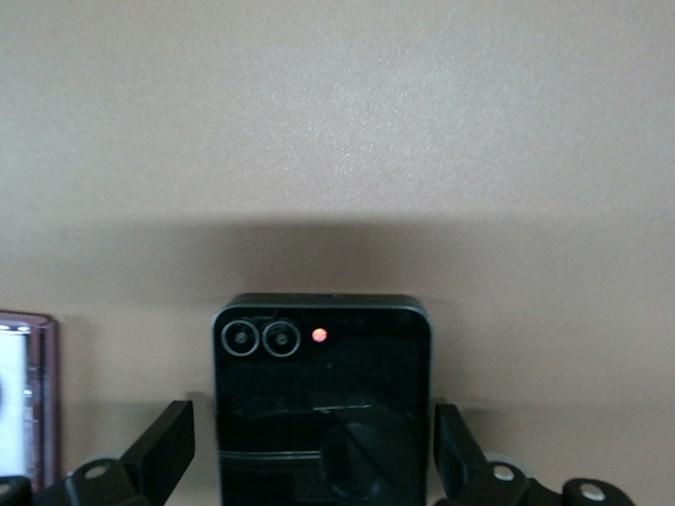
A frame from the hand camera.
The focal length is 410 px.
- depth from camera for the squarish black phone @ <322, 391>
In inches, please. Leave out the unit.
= 5.2
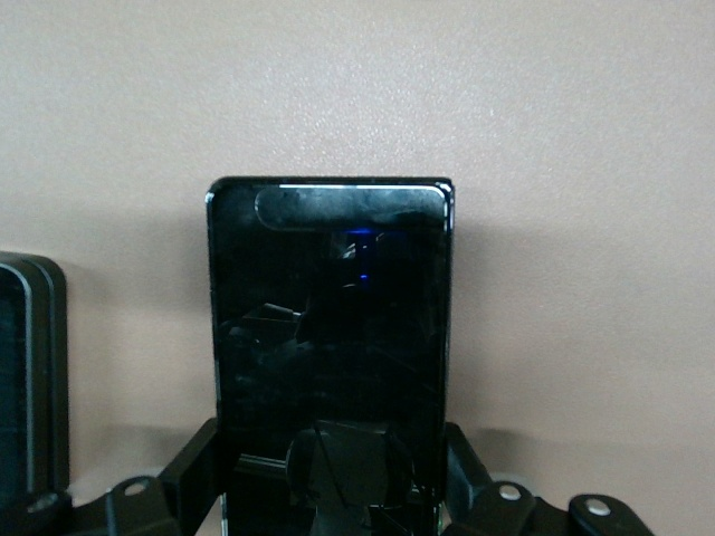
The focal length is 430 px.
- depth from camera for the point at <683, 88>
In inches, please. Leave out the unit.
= 4.8
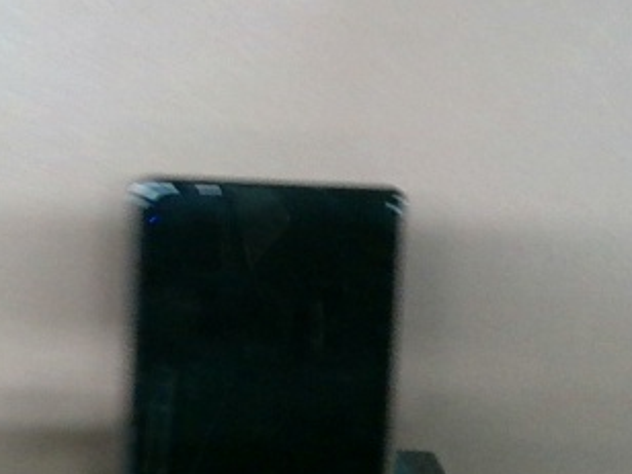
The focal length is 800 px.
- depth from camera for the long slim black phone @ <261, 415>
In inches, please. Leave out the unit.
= 6.9
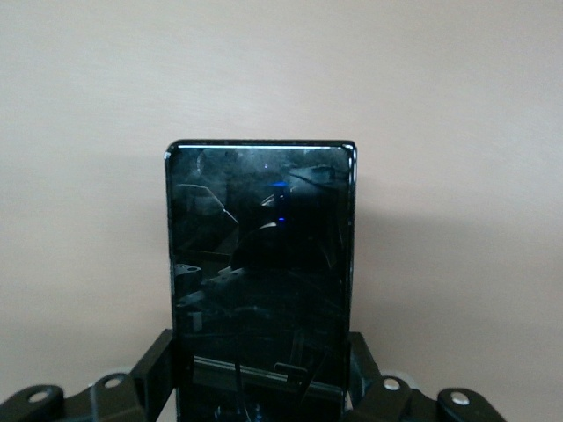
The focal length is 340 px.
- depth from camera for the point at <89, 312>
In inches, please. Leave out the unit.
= 8.1
